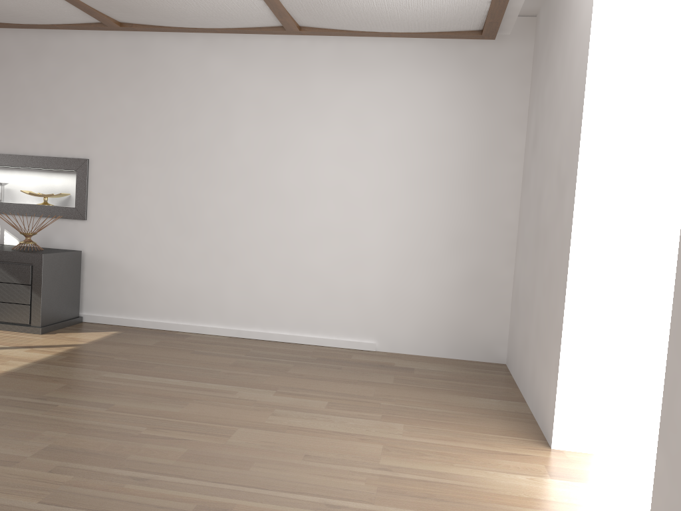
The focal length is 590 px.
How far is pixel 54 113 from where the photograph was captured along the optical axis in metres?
4.94

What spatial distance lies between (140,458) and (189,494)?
1.27 feet

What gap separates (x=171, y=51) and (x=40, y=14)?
95 centimetres

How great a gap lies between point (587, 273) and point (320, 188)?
7.80 ft

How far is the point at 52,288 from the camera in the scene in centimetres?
456

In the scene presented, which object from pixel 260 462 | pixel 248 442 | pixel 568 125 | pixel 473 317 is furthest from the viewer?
pixel 473 317

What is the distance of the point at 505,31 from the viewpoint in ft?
13.5

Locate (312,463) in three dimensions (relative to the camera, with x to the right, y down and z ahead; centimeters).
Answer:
(-12, 87, 248)

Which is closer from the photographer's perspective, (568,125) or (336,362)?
(568,125)

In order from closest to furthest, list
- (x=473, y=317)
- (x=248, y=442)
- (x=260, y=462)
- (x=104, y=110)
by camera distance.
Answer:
(x=260, y=462) → (x=248, y=442) → (x=473, y=317) → (x=104, y=110)

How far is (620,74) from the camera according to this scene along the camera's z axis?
106 inches

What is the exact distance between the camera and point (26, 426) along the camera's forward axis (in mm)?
2667

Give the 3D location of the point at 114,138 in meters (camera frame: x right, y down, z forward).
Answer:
(-1.87, -0.97, 4.87)

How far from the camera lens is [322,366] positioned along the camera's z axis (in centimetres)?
407

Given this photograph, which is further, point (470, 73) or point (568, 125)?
point (470, 73)

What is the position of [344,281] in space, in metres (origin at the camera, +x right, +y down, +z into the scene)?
(0.03, 0.21, 4.66)

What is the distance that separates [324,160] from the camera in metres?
4.62

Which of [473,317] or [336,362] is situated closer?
[336,362]

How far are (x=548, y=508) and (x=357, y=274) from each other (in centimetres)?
263

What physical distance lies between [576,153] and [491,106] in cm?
174

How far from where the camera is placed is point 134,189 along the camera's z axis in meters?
4.87

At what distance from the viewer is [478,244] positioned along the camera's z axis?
4487 mm

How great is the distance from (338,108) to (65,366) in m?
2.66
